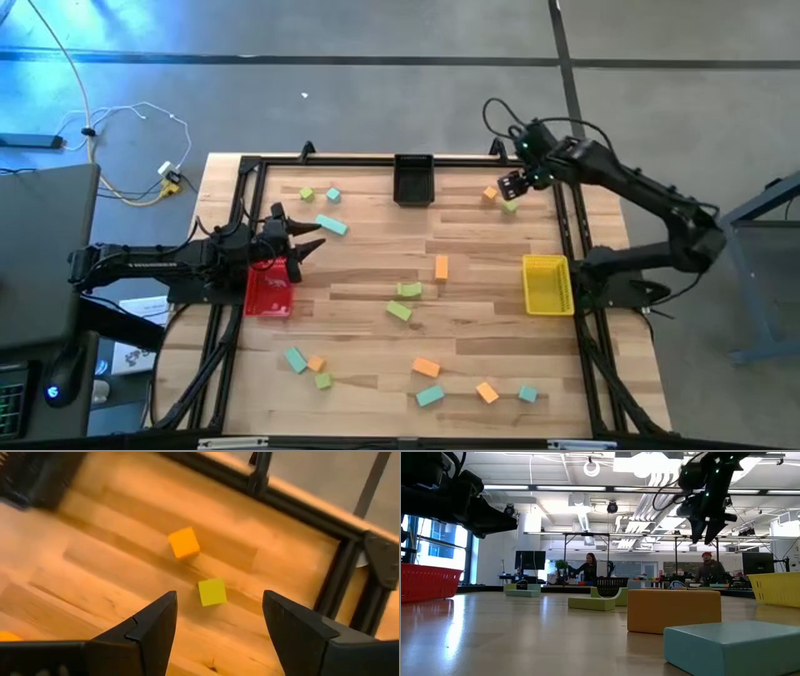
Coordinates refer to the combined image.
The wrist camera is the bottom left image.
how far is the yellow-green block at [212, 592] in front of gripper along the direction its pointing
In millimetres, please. 117
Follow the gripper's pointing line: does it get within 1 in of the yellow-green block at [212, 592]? no
